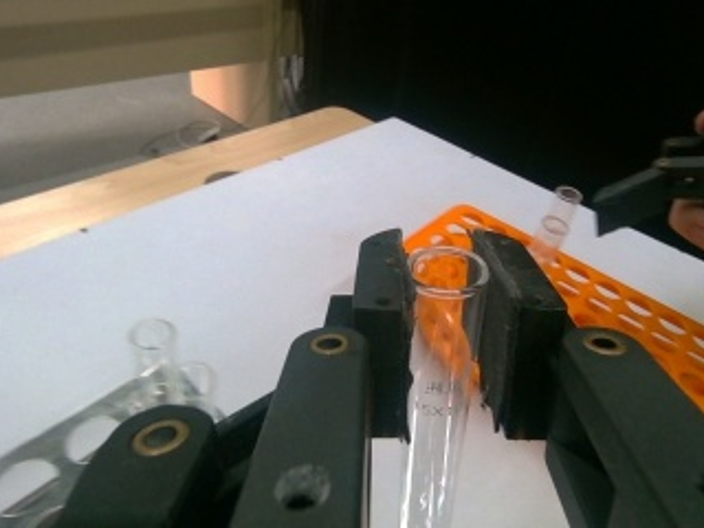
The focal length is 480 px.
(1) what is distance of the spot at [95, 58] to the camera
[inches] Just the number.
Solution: 56.0
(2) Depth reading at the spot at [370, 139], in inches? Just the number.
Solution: 22.4
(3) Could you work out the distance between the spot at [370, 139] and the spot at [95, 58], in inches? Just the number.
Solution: 48.3
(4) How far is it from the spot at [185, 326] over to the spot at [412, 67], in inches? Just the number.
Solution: 46.4
